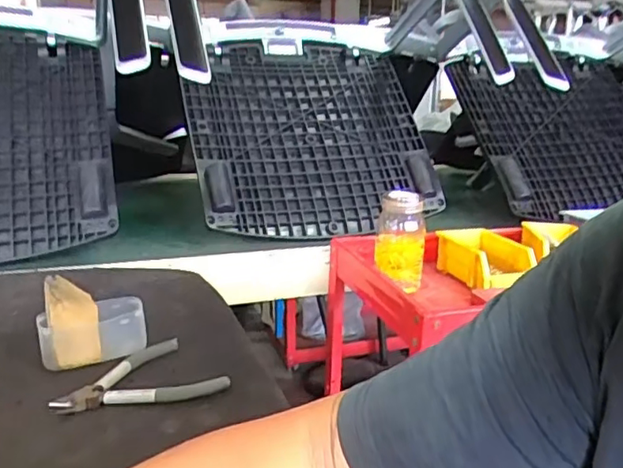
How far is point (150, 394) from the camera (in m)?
0.548
